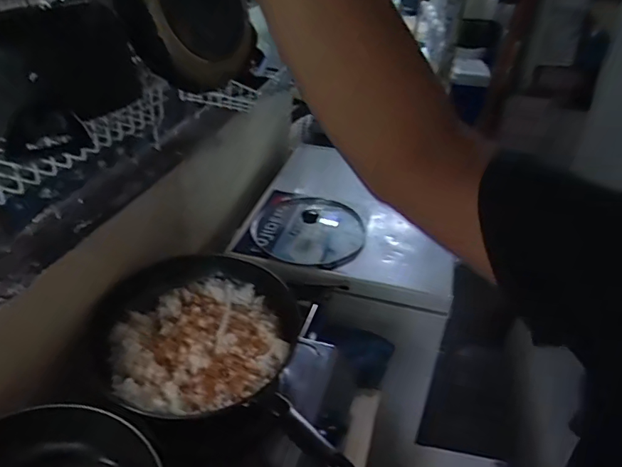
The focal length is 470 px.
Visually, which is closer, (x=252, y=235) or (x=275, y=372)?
(x=275, y=372)

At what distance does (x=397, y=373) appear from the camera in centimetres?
128.4

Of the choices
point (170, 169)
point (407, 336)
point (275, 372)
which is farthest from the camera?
point (407, 336)

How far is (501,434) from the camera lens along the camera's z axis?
4.675 ft

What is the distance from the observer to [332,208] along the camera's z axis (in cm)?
124.7

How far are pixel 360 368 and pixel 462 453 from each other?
82.0 cm

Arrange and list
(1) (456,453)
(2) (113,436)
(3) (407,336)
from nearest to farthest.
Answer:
(2) (113,436) → (3) (407,336) → (1) (456,453)

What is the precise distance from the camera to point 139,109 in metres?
0.64

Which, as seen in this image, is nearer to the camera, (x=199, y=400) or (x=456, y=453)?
(x=199, y=400)

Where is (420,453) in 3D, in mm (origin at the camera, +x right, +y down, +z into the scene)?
(357, 715, 1538)

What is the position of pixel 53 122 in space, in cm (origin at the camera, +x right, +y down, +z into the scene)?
(-25.2, -10.9, 46.3)

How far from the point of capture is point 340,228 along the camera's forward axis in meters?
1.17

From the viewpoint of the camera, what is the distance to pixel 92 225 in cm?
75.8

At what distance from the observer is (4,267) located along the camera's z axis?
25.87 inches

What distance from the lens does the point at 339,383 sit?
2.933ft

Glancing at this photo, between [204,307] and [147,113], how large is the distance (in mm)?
333

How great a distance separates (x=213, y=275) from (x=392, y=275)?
1.411 ft

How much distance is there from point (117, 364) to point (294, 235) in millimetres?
563

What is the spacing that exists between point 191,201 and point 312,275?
1.050 feet

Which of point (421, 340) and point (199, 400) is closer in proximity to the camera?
point (199, 400)

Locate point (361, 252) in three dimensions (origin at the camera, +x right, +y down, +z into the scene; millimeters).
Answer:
(119, 45, 1124)

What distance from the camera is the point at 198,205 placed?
109.2 cm

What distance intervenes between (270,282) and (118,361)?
27.4 cm
